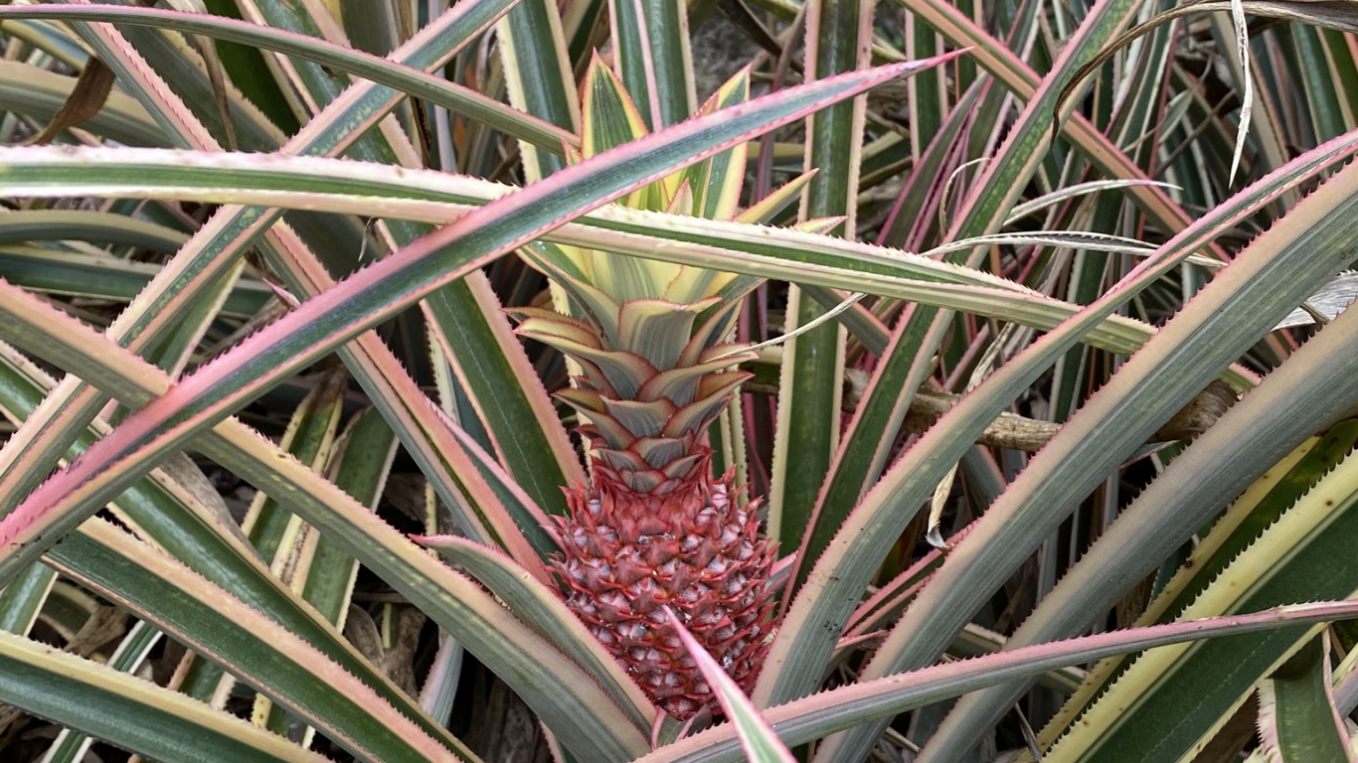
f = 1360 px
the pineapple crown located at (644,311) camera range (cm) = 50.4
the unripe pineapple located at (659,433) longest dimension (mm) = 280
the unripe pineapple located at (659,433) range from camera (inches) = 22.3
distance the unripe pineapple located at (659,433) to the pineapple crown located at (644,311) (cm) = 7.9
